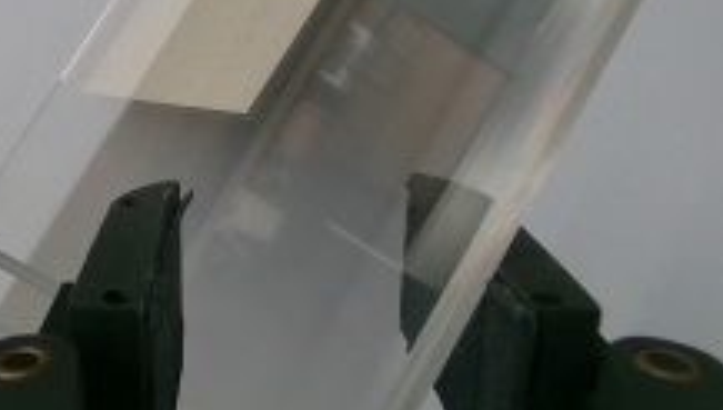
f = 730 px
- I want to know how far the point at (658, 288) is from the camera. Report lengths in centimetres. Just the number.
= 17.3
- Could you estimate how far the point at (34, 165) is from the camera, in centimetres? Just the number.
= 26.6
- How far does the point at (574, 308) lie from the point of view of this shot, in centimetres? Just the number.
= 7.7
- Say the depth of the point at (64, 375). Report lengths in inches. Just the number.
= 2.5
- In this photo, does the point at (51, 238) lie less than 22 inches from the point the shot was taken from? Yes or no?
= yes
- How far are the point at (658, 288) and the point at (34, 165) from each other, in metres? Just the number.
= 0.215
